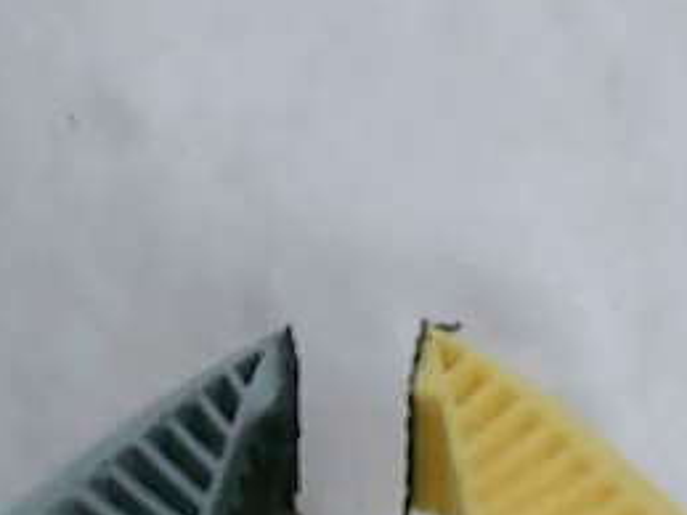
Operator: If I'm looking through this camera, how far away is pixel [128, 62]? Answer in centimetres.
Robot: Approx. 16 centimetres.
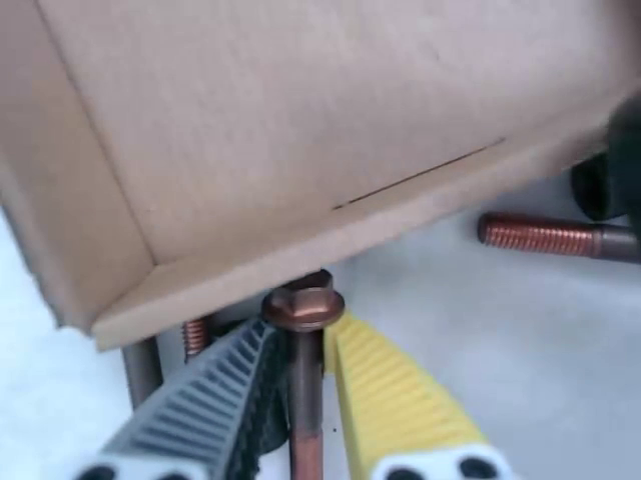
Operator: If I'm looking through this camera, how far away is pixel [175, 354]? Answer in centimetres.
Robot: Approx. 14 centimetres.
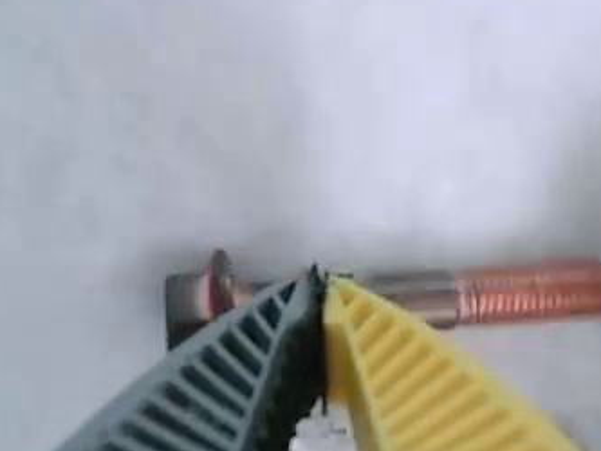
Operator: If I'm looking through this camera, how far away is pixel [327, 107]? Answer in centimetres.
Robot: Approx. 14 centimetres.
